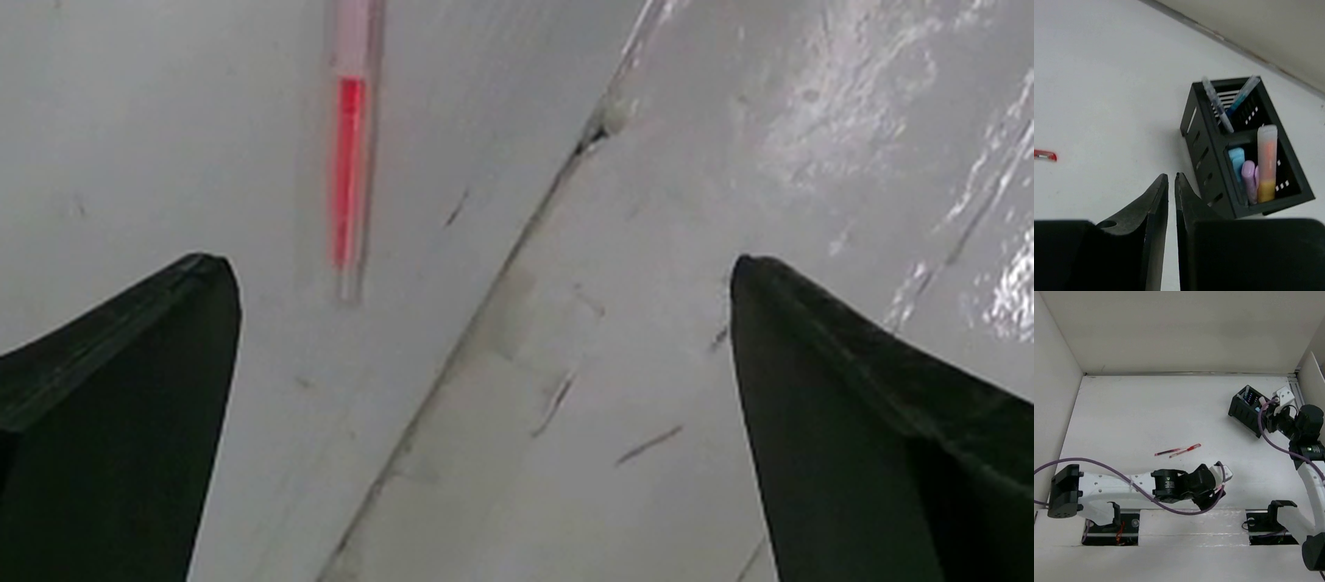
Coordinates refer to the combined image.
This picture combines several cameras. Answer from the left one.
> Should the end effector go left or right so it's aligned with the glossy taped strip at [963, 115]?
right
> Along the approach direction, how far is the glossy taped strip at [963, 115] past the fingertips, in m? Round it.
0.09
